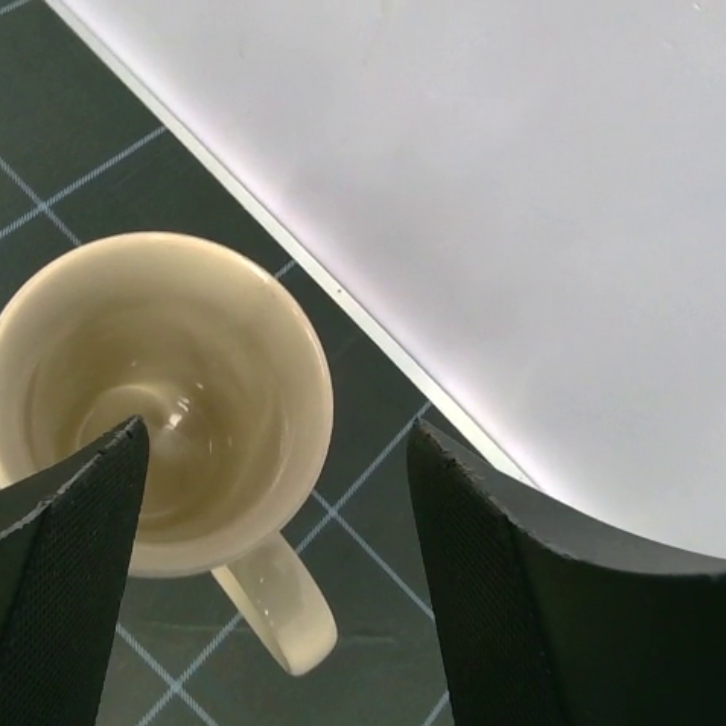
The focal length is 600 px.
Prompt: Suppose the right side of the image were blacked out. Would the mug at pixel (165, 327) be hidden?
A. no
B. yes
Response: A.

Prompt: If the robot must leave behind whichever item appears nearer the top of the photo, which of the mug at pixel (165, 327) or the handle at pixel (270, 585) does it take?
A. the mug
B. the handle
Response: B.

